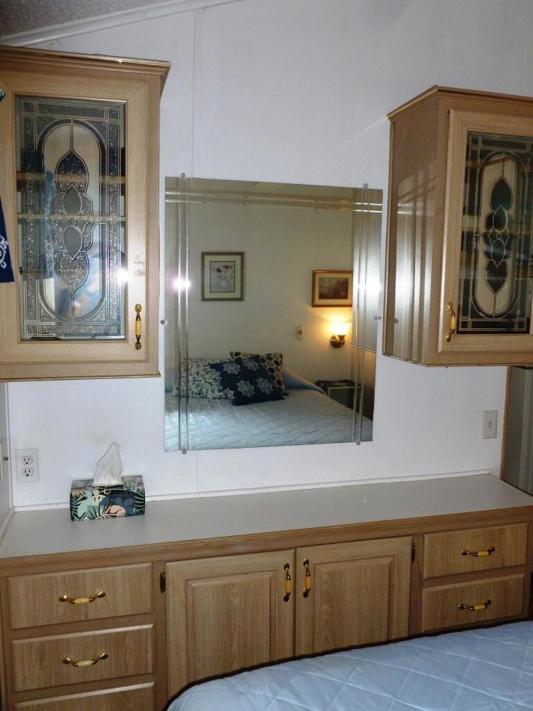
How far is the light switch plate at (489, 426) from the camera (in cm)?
227.2
